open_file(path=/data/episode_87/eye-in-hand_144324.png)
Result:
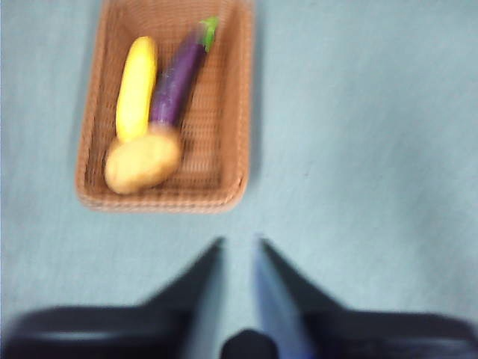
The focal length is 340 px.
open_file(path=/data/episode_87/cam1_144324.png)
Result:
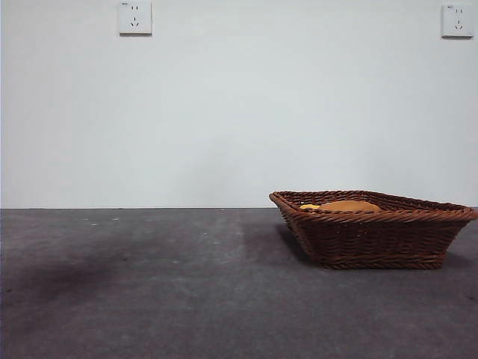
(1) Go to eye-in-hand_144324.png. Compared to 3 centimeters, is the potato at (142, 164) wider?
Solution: yep
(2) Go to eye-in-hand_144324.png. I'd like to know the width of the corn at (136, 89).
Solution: 4.0 centimeters
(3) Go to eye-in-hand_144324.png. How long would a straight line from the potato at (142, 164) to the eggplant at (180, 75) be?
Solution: 13.2 centimeters
